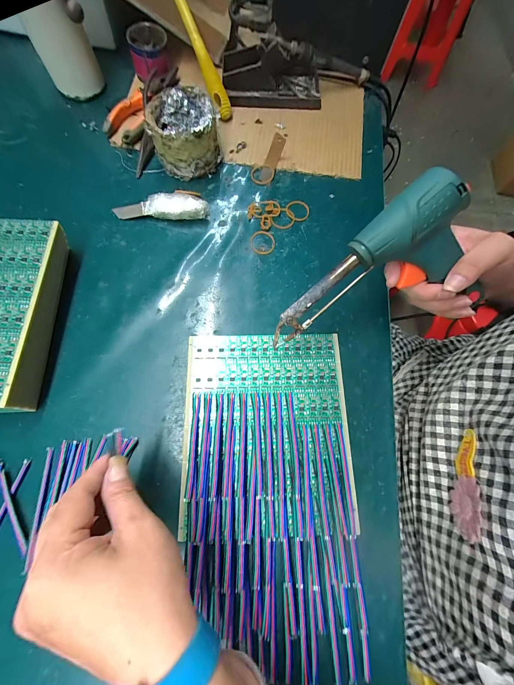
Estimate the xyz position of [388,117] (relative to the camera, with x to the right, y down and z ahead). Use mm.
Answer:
(246, -420, 511)

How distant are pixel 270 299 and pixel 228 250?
0.085 metres

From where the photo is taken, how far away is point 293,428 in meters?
0.279

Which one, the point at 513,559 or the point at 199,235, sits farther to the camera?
the point at 199,235

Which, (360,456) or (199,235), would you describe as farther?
(199,235)

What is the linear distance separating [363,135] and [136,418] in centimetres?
49.7

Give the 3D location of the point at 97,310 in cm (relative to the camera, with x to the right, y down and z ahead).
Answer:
(-18.2, -3.7, 31.3)

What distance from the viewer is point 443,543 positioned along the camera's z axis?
20.1 centimetres

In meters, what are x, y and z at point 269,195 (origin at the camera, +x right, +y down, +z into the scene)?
(0.016, -0.198, 0.370)

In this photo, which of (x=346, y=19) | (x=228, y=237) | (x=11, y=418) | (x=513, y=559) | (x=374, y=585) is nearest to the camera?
(x=513, y=559)

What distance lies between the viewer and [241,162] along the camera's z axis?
0.387 m

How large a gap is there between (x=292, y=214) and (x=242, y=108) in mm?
201

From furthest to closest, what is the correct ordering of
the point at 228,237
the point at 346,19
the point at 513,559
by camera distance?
the point at 346,19
the point at 228,237
the point at 513,559

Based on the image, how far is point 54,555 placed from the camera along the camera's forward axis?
143mm

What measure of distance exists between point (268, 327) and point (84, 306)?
0.696 feet

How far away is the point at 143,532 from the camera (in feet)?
0.533

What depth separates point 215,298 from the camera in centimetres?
32.4

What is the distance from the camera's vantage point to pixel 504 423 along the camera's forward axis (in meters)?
0.182

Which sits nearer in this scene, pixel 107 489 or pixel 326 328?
pixel 107 489

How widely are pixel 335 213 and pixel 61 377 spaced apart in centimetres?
38.4

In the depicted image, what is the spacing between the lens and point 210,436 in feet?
0.901

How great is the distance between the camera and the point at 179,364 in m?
0.298

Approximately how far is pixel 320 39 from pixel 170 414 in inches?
27.49
